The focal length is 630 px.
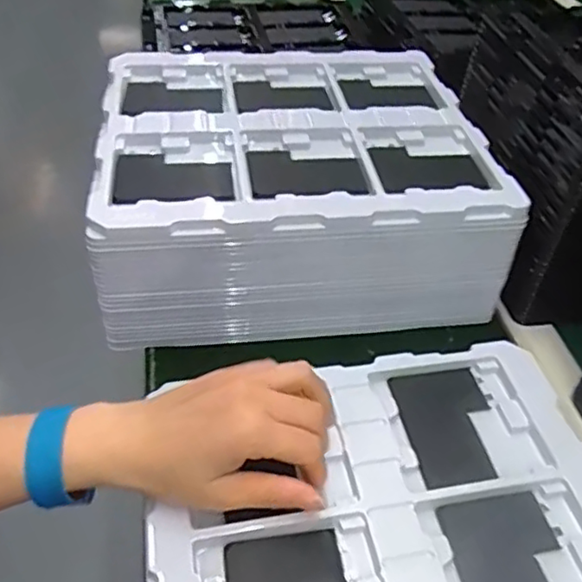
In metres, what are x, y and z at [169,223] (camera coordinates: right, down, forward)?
(-0.083, -0.046, 0.436)

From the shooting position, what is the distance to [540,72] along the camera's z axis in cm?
48.5

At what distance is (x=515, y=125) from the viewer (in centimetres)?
51.9

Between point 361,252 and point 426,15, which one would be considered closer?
point 361,252

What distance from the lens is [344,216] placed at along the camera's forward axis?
0.455 meters

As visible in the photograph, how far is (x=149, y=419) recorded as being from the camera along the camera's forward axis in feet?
1.202

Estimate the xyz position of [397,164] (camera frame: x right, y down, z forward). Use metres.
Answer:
(0.088, -0.105, 0.522)

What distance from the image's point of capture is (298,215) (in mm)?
443

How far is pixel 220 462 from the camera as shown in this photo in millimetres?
349

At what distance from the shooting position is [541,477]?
0.396m

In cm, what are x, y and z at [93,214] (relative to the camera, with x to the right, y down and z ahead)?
(-13.6, -5.2, 43.7)

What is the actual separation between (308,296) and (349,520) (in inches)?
7.01

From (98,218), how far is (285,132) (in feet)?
0.584

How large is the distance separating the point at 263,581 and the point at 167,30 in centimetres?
63.9

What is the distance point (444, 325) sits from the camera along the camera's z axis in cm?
53.3

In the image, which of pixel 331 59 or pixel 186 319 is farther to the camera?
pixel 331 59

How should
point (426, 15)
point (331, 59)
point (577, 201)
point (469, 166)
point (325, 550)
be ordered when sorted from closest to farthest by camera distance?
point (325, 550), point (577, 201), point (469, 166), point (331, 59), point (426, 15)

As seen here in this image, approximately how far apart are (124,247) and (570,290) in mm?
357

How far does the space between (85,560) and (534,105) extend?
72.2 cm

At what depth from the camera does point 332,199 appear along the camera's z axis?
0.464 metres

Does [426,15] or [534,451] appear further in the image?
[426,15]

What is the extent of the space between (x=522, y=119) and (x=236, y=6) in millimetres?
466

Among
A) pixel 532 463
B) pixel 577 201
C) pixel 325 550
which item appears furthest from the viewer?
pixel 577 201
